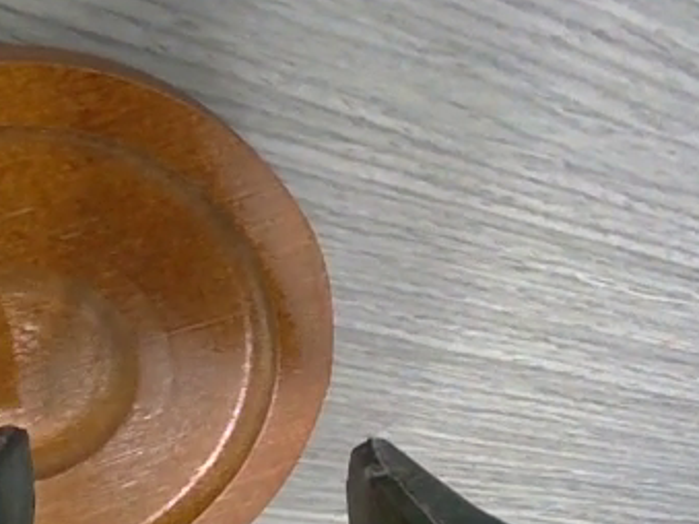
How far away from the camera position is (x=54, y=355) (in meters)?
0.143

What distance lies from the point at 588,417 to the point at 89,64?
14.0cm

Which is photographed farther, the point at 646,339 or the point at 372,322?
the point at 646,339

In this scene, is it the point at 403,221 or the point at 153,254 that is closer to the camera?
the point at 153,254

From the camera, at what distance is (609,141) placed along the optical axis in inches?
7.14

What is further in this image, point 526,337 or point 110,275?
point 526,337

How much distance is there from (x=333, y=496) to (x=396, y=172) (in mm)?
73

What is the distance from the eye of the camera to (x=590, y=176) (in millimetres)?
183

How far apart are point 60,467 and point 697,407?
153 millimetres

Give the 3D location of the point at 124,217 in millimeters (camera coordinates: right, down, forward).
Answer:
(-36, -7, 139)

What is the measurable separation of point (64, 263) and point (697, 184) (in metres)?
0.129

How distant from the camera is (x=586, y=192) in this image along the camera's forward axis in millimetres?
184

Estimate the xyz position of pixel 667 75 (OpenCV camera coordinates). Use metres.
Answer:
(0.058, -0.034, 0.180)

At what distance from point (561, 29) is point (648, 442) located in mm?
108

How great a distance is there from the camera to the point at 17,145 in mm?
127

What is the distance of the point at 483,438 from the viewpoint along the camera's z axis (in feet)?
0.664

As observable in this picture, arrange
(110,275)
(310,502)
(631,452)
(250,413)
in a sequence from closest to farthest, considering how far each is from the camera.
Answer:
(110,275)
(250,413)
(310,502)
(631,452)

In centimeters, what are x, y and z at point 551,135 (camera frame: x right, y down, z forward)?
(3.6, -2.3, 17.5)

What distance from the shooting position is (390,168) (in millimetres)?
164

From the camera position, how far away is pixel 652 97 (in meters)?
0.181

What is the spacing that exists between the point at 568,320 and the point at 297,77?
0.274 feet

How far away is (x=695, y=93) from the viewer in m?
0.185

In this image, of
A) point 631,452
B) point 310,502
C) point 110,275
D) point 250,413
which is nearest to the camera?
point 110,275
